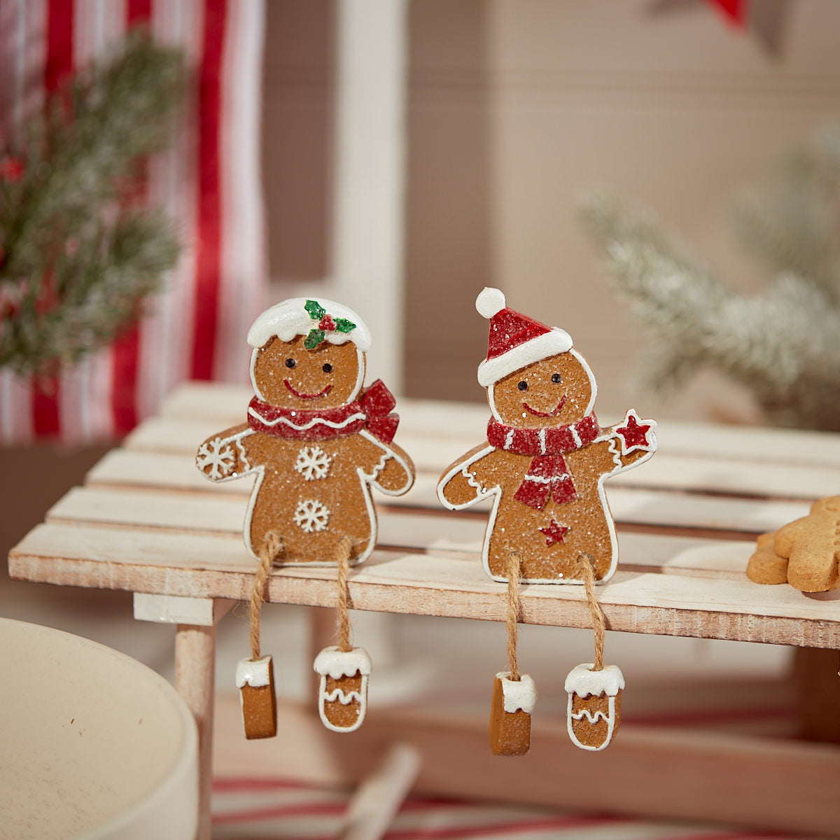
> longest dimension the twine leg string at (x=512, y=610)
A. 6.1 cm
B. 3.9 cm
B
> Width across the twine leg string at (x=512, y=610), please.
0.4 cm
> What width must the gripper clear to close on the red santa hat?
A. 3.0 cm
B. 5.3 cm
C. 0.9 cm
D. 1.7 cm
A
> At what distance from the camera does the red santa hat appear?
A. 26.6 cm
B. 47.8 cm
B
